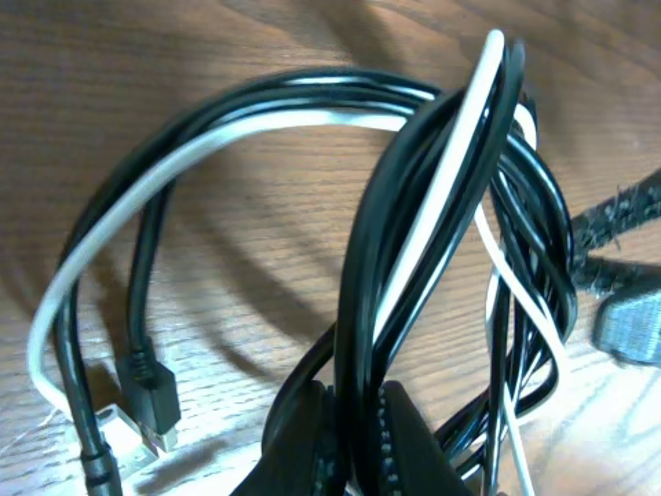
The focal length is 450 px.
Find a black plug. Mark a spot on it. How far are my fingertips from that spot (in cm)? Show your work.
Where the fingertips would meet: at (351, 407), depth ~ 9.5 cm
Black plug: at (149, 386), depth ~ 12.1 cm
Ahead = object depth - fingertip depth = 12.1 - 9.5 = 2.6 cm
Right of the fingertips ~ -5.5 cm
Down from the fingertips ~ 0.4 cm
Total distance = sqrt(ahead**2 + right**2 + down**2) = sqrt(2.6**2 + (-5.5)**2 + 0.4**2) = 6.1 cm
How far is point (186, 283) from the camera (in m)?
0.137
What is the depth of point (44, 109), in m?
0.114
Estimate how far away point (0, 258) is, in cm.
11.1
